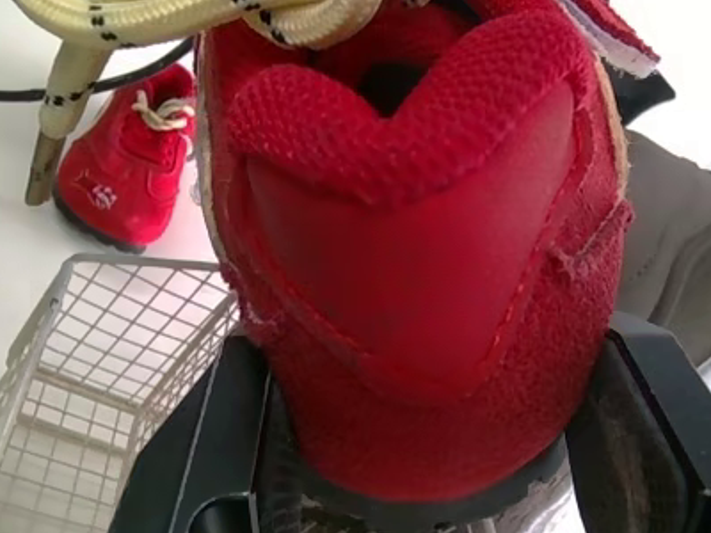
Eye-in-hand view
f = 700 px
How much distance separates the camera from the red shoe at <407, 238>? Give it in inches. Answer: 2.5 in
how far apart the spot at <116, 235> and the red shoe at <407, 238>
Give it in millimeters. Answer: 393 mm
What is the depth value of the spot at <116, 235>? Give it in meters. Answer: 0.426 m
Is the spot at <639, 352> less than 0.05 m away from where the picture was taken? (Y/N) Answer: N
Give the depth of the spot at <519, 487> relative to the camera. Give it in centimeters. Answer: 8.6 cm
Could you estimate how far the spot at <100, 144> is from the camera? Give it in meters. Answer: 0.441 m
